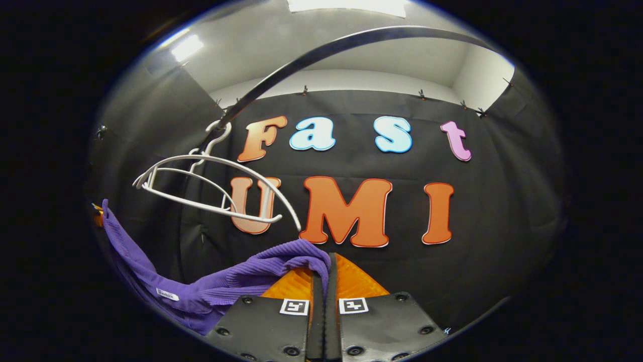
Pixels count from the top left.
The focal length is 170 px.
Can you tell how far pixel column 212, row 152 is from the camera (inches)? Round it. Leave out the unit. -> 35
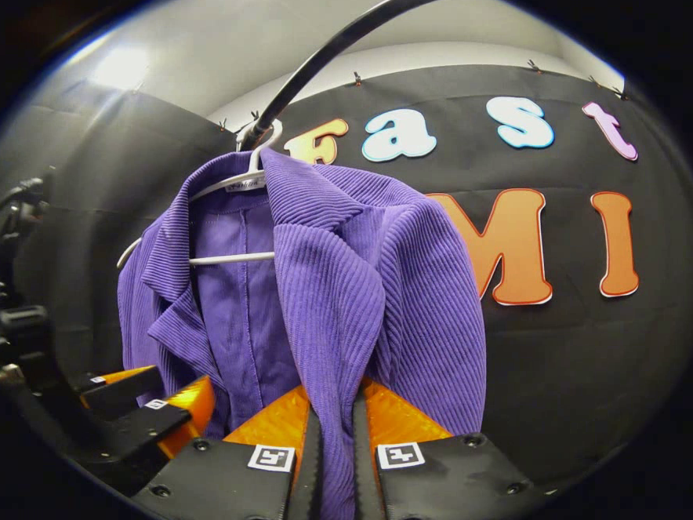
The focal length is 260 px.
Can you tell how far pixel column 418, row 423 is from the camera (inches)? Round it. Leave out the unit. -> 3
